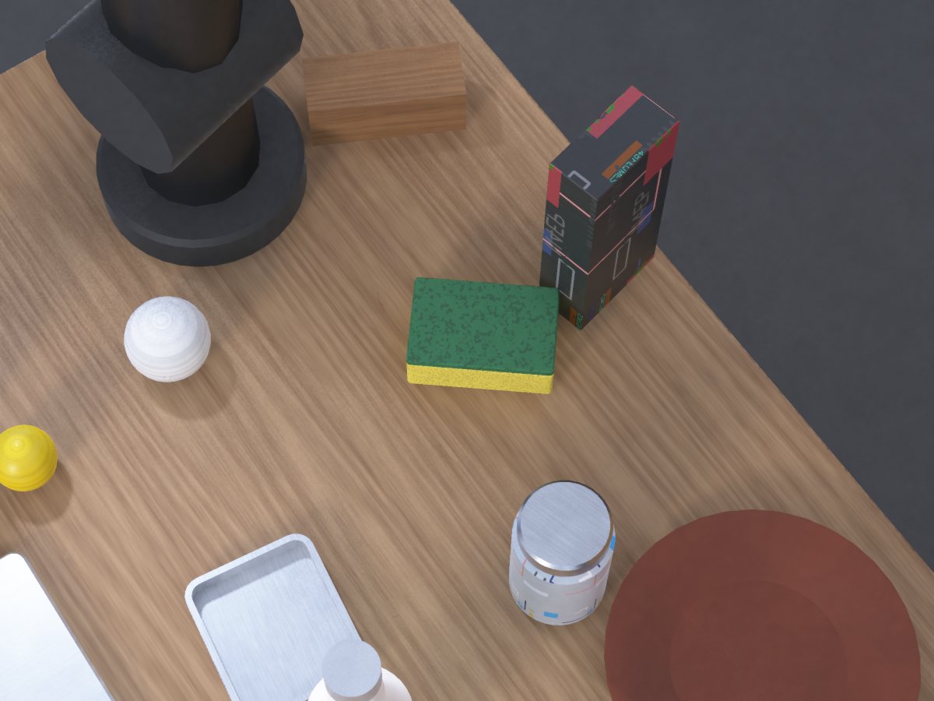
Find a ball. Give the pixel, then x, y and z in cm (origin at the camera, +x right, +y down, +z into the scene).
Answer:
(26, 458), at (-28.0, 6.8, 123.9)

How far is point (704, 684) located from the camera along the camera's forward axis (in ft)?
3.986

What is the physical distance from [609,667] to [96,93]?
475 mm

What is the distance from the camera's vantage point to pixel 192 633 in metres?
1.232

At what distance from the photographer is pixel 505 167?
1381mm

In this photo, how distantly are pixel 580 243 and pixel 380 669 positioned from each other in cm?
35.2

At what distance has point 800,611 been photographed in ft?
4.054

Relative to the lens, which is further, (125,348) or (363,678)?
(125,348)

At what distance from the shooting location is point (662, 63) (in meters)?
2.258

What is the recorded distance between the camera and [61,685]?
120.4cm

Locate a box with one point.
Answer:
[606, 204]

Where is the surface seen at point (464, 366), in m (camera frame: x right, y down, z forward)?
(-0.002, 0.010, 1.275)

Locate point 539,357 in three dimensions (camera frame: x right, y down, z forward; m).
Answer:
(0.048, 0.004, 1.277)

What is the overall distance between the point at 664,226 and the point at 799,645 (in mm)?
992

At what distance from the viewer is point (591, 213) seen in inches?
46.64

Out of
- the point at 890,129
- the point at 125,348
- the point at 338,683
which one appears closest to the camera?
the point at 338,683

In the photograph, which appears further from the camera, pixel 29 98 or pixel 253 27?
pixel 29 98

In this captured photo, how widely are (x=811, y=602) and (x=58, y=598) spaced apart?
0.478 metres

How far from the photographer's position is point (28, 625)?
1.221 metres
